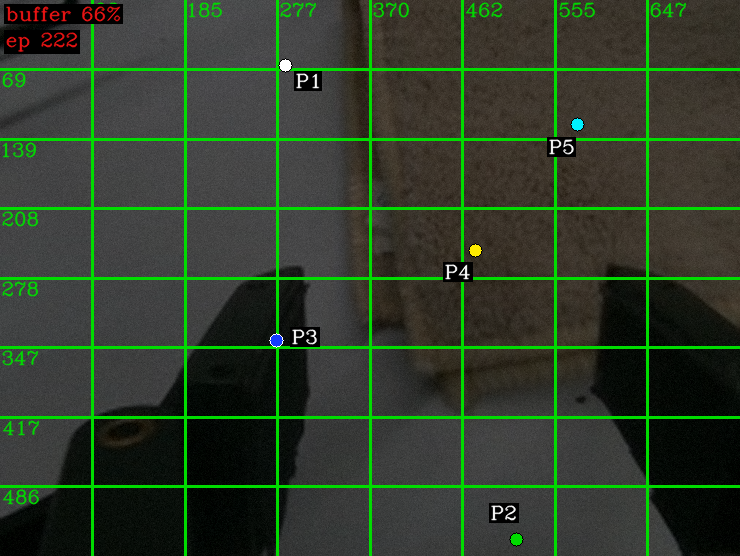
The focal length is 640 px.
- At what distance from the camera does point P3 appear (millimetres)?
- about 81 millimetres
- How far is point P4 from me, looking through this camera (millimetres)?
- about 139 millimetres
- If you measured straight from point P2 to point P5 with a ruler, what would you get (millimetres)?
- about 102 millimetres
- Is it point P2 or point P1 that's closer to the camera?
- point P2
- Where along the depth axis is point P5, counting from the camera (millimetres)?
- about 163 millimetres
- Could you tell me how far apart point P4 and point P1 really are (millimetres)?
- about 87 millimetres
